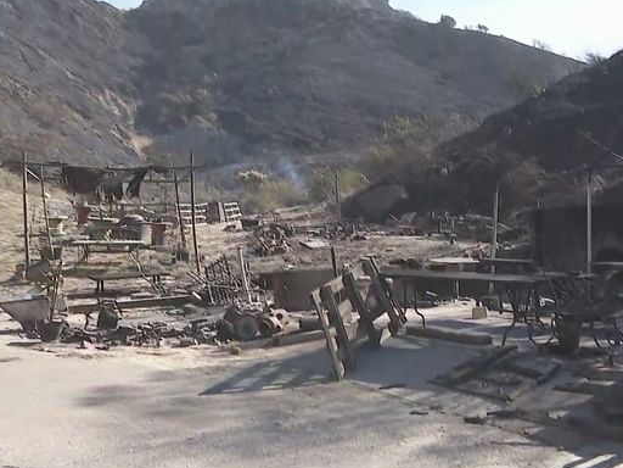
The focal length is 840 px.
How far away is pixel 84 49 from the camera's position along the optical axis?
257 feet

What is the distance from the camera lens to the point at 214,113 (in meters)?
71.1

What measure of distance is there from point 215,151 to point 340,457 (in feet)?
202

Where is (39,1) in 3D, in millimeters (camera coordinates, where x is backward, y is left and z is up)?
(-79366, 25022, 21412)

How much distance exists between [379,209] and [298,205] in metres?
8.40

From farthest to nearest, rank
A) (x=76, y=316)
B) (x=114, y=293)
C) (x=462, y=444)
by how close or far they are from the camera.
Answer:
(x=114, y=293)
(x=76, y=316)
(x=462, y=444)

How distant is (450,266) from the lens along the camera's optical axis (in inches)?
528

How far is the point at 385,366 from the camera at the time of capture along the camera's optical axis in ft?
27.9

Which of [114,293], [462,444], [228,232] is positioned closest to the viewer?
[462,444]

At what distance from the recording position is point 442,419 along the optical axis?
6.55 m

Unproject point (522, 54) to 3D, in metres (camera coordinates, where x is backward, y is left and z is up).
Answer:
(-76.54, -19.65, 16.75)

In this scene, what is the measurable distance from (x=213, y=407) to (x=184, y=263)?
44.0 ft

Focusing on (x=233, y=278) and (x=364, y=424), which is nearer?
(x=364, y=424)

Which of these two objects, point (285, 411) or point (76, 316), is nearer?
point (285, 411)

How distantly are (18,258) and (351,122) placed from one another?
50514mm

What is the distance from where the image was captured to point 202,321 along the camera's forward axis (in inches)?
483

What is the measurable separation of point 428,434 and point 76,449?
8.24ft

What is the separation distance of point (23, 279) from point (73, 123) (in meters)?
43.3

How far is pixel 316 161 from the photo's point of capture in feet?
198

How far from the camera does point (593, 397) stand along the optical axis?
6293mm

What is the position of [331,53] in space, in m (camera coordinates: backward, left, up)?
(-78.37, -1.89, 16.95)

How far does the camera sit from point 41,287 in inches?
614

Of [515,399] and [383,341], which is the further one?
[383,341]
